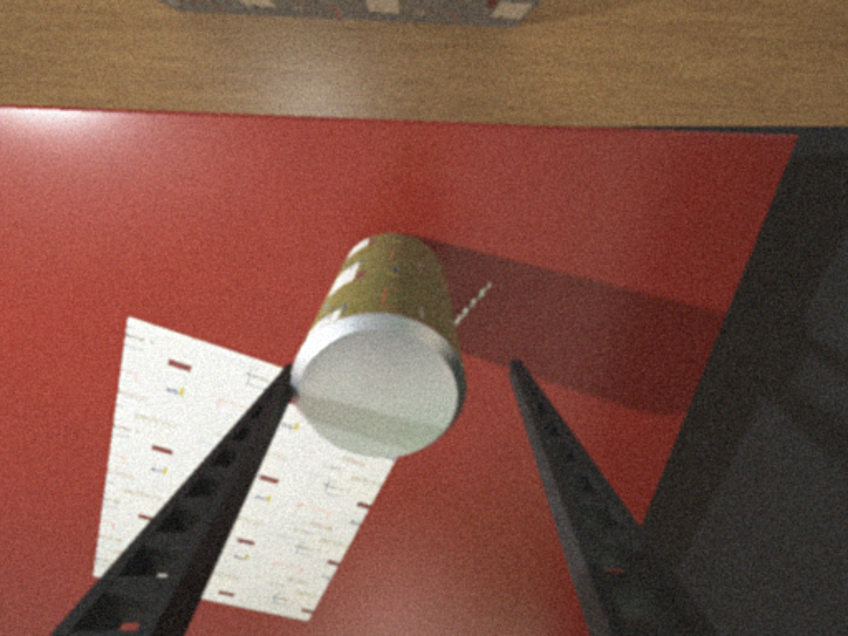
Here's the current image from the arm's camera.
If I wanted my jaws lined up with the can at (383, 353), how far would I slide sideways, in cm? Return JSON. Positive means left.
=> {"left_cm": 0.6}
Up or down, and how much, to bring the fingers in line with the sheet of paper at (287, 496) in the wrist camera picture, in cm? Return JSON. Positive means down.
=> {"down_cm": 19.7}
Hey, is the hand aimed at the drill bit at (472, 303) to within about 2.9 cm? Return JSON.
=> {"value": false}
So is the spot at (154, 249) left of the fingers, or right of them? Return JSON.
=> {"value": "left"}
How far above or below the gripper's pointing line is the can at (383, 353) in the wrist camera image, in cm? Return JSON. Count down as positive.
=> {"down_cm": -1.7}
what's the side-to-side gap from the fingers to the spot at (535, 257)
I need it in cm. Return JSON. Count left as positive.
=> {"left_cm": -7.9}
